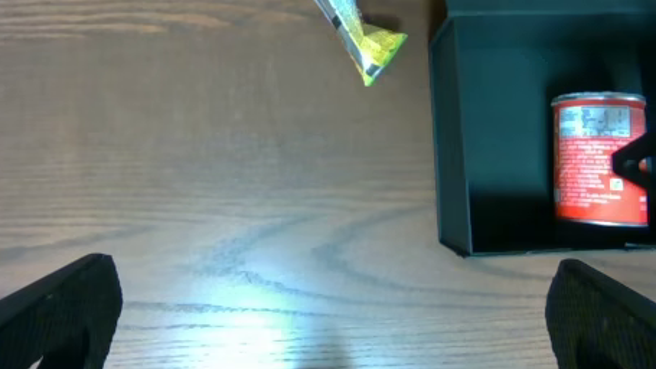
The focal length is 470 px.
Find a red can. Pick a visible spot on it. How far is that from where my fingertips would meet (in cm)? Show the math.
Where the fingertips would meet: at (326, 281), depth ≈ 9.5 cm
Red can: at (597, 116), depth ≈ 36.2 cm
Forward = object depth − fingertip depth = 36.2 − 9.5 = 26.7 cm
Right of the fingertips ≈ 20.8 cm
Down from the fingertips ≈ -3.4 cm
Distance = √(forward² + right² + down²) = √(26.7² + 20.8² + (-3.4)²) = 34.0 cm
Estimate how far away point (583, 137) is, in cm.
36.7
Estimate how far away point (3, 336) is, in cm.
6.4
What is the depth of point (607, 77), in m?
0.432
